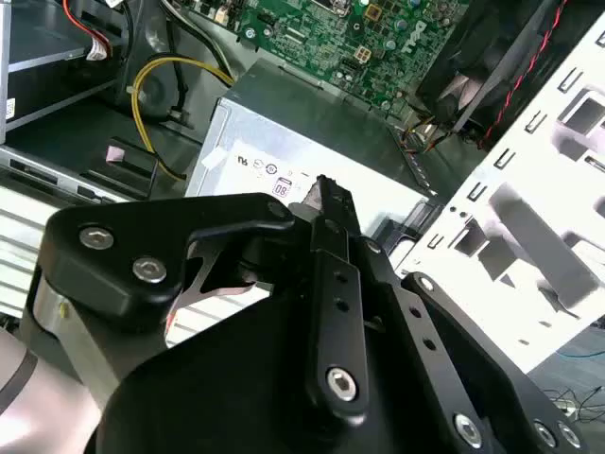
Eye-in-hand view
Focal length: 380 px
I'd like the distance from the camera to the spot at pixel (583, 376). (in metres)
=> Estimated at 1.792 m.
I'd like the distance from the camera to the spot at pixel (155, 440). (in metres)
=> Estimated at 0.051 m.
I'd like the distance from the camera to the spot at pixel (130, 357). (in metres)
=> Estimated at 0.069 m.
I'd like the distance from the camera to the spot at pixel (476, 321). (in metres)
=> Estimated at 0.489 m.
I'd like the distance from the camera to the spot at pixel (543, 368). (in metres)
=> Estimated at 1.763 m.
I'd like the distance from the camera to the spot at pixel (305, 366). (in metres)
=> Estimated at 0.067 m.
